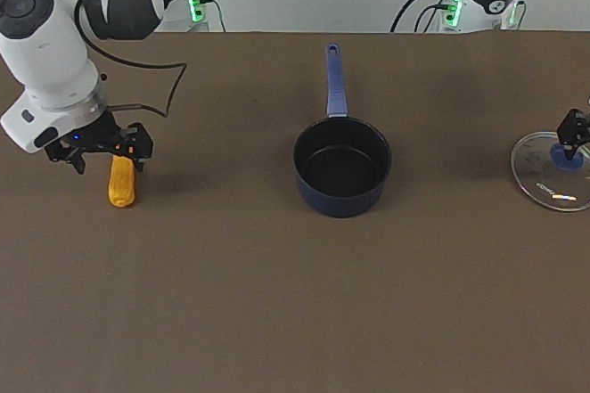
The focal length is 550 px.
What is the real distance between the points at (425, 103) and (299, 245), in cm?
40.7
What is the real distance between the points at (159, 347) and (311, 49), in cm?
67.8
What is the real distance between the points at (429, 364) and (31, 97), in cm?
67.3
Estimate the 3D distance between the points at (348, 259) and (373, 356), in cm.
15.8
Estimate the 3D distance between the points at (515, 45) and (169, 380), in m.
0.956
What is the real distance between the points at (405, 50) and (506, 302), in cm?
57.6
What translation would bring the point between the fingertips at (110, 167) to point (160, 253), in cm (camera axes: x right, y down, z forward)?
7.1, 14.7, 3.5
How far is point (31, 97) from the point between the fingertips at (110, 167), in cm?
22.8
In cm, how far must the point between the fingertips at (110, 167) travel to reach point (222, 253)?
23.1
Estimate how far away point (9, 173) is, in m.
1.013
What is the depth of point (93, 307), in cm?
86.9
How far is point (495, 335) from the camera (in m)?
0.852
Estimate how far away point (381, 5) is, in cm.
202.1
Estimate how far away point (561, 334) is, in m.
0.854
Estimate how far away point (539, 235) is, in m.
0.949
